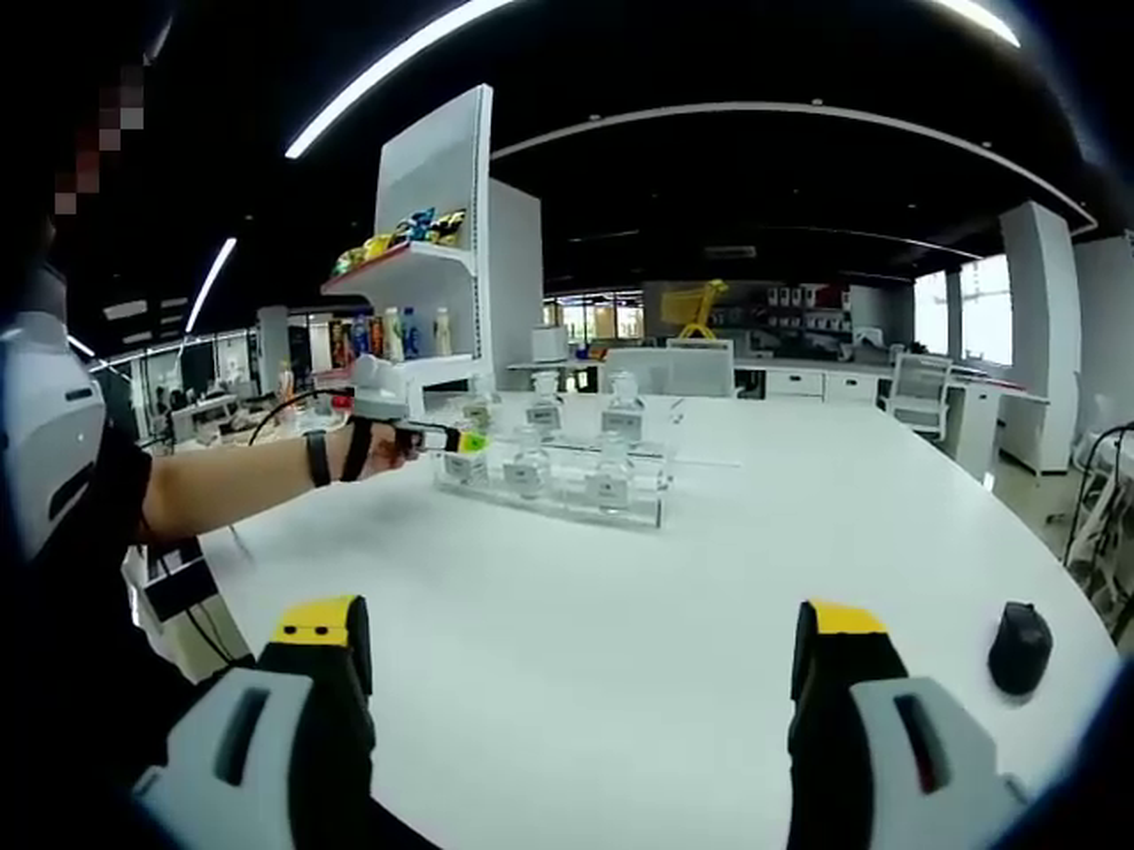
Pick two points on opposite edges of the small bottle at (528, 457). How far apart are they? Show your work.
Actual size ≈ 9.1 cm
Edges: (528, 427), (528, 498)
Size in pixels = 498 - 427 = 71 px
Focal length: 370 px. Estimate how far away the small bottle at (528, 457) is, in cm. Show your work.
Distance from the camera = focal length * actual size / size in pixels = 370 * 9.1 / 71 = 47.4 cm
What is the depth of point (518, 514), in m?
0.44
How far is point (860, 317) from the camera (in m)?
3.98
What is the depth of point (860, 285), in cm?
389.4
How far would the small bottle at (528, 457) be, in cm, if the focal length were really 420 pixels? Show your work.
Distance from the camera = focal length * actual size / size in pixels = 420 * 9.1 / 71 = 53.8 cm
